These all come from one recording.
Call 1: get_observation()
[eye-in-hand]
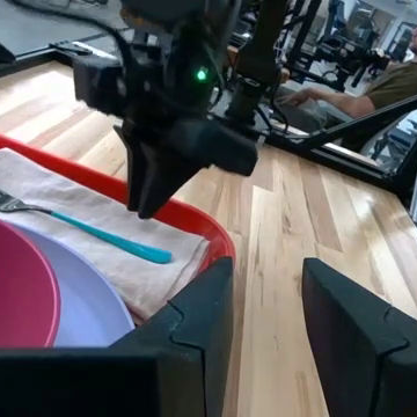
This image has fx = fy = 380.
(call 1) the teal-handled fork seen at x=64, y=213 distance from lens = 35.1 centimeters
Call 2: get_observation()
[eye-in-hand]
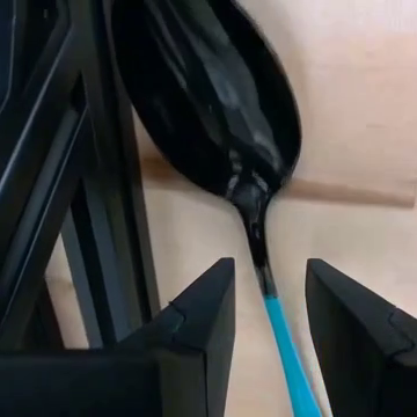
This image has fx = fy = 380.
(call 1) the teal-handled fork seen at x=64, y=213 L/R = Left
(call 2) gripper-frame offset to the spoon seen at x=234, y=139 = Left: 1.1 centimeters / up: 3.9 centimeters / forward: 0.7 centimeters
